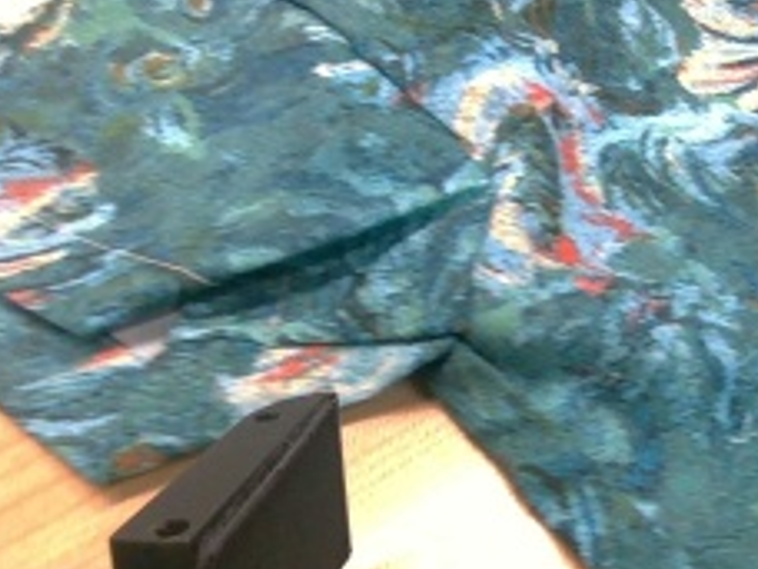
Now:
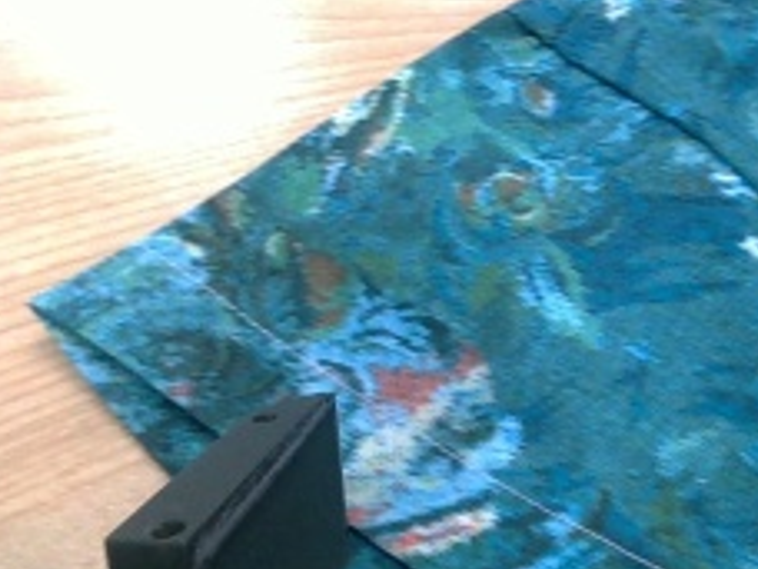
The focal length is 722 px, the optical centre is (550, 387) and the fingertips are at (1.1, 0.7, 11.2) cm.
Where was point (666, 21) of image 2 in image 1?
out of view
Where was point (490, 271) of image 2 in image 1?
[123, 117]
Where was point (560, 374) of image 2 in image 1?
[159, 175]
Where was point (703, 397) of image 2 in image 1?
[271, 178]
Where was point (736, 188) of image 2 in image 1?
[322, 34]
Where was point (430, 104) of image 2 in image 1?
[93, 11]
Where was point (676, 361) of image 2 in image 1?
[257, 158]
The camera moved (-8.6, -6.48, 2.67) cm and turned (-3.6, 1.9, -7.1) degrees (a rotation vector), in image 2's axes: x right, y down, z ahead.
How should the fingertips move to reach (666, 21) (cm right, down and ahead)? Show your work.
Same point in image 1: out of view, so can't triangulate
Depth by eye ≈ 16.6 cm
Right of the camera = (x − centre x) × depth / focal length = (666 − 550) × 16.6 / 722 = 2.7 cm
Down from the camera = (y − centre y) × depth / focal length = (21 − 387) × 16.6 / 722 = -8.4 cm
From the fingertips = (right, down, depth) − fingertips = (2.7, -8.4, 16.6) − (1.1, 0.7, 11.2) = (1.6, -9.1, 5.4) cm
Is that point where the fingertips would close? no
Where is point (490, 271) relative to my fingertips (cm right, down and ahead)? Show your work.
Same point in image 1: (123, 117)
Lens distortion: small
Without the rotation = (123, 117) rotated by (3.6, -1.9, 7.1) degrees = (119, 3)
Shift in x = 119 − 490 = -371 px
Pixels from centre = 119 − 550 = -431 px
Depth = (focal length × move right − pixels from centre × move ahead) / shift = (722 × (-8.6) − (-431) × 2.67) / (-371) = (-6209.2 − (-1150.77)) / (-371) = -5058.43 / (-371) = 13.6 cm
Right of the camera = (x − centre x) × depth / focal length = (490 − 550) × 13.6 / 722 = -1.1 cm
Down from the camera = (y − centre y) × depth / focal length = (271 − 387) × 13.6 / 722 = -2.2 cm
From the fingertips = (right, down, depth) − fingertips = (-1.1, -2.2, 13.6) − (1.1, 0.7, 11.2) = (-2.2, -2.9, 2.4) cm
Is that point where the fingertips would close? no
